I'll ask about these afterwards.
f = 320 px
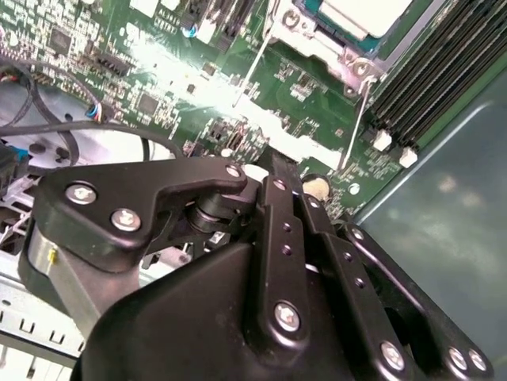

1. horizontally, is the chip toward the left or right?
left
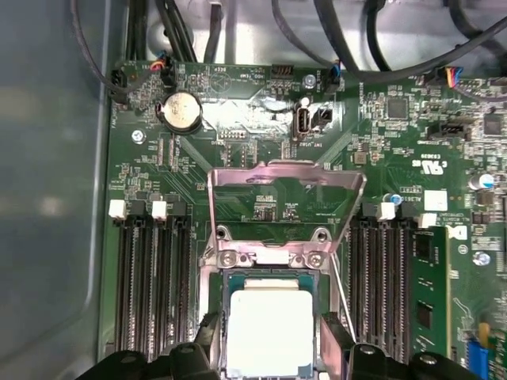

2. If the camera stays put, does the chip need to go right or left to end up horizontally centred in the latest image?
left
